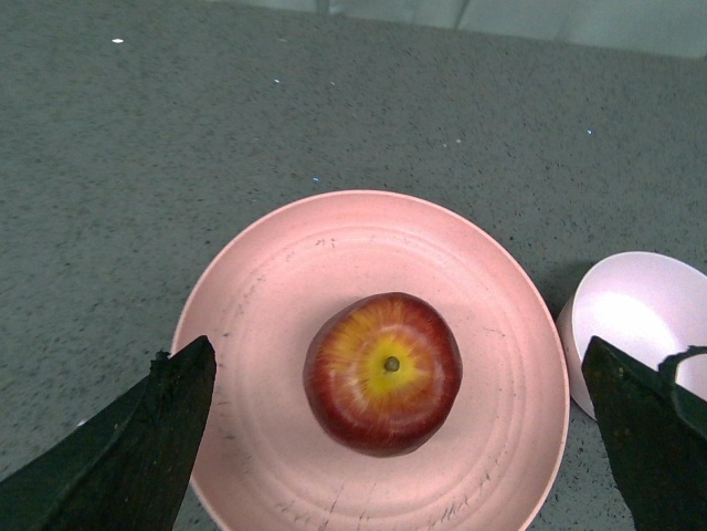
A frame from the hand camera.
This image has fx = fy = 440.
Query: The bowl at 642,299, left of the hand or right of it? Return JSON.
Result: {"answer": "right"}
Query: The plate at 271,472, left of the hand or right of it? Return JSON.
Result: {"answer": "left"}
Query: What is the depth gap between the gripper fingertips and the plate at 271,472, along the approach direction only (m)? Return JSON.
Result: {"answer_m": 0.074}
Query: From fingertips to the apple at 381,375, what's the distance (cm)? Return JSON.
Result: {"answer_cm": 10.0}
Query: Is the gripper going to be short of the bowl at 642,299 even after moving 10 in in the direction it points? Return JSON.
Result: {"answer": false}
